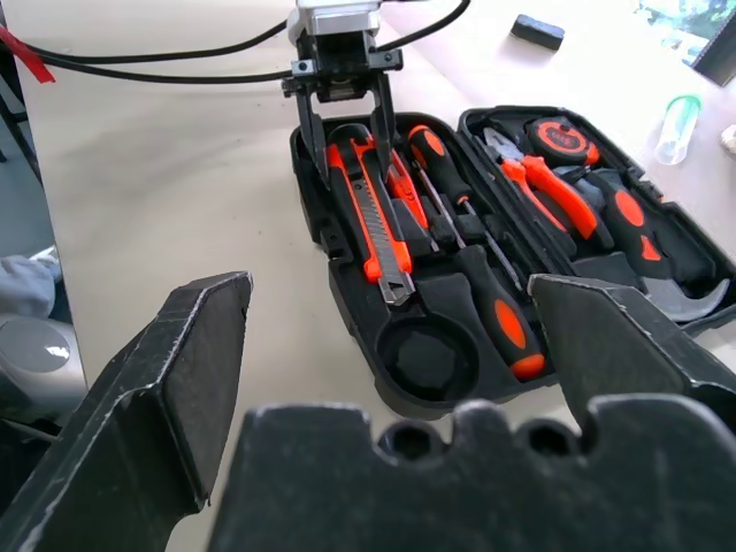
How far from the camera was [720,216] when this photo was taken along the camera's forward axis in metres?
0.397

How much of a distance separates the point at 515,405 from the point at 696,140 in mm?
424

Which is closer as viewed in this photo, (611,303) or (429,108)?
(611,303)

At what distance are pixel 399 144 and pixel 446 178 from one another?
51 mm

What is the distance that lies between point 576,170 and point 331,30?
23.4cm

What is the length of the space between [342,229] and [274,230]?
0.050m

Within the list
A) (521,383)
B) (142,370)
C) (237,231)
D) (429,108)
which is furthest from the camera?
(429,108)

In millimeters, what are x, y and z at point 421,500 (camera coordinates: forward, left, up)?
(43, -6, -22)

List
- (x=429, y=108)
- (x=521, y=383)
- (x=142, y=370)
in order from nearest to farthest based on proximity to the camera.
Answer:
(x=142, y=370)
(x=521, y=383)
(x=429, y=108)

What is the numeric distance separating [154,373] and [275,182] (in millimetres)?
300

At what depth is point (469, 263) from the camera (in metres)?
0.295

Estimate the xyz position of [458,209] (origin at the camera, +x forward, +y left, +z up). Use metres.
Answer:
(0.340, -0.073, 0.048)

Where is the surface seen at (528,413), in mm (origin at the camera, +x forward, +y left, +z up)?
(250, -93, -77)

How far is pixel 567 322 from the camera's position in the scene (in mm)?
86

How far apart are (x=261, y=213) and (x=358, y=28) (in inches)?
5.35

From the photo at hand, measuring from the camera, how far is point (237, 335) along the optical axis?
0.092m

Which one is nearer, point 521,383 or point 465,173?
point 521,383

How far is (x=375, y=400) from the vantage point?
0.824ft

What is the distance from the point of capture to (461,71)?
494 millimetres

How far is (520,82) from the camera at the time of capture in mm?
498

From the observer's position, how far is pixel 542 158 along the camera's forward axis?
37.5 cm

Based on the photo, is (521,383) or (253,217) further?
(253,217)

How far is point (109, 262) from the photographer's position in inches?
10.95
